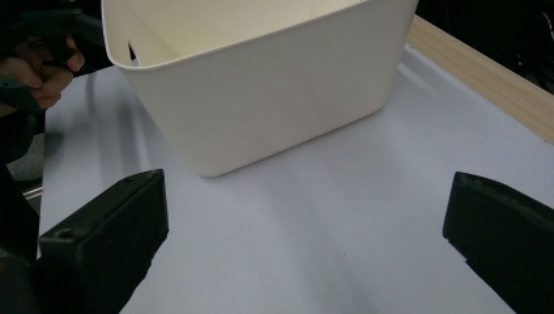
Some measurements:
Of the point at column 230, row 17 and the bin located at column 261, row 84, the one farther from the camera is the point at column 230, row 17.
The range offset of the point at column 460, row 94 beyond the point at column 17, row 71 is 7.4 centimeters.
The range from the camera to the point at column 58, row 140 is 35.8 centimeters.
The point at column 119, row 21 lies at roughly 26.8 centimeters from the camera.
The range from the camera to the point at column 439, row 89 is 34.5 centimeters.
Between the point at column 17, row 71 and the bin located at column 261, row 84, the distance is 23.5 centimeters.
The point at column 439, row 89 and the point at column 460, row 94 sit about 2.4 centimeters from each other.
The camera is separated from the point at column 495, row 166 by 27.5 centimeters.
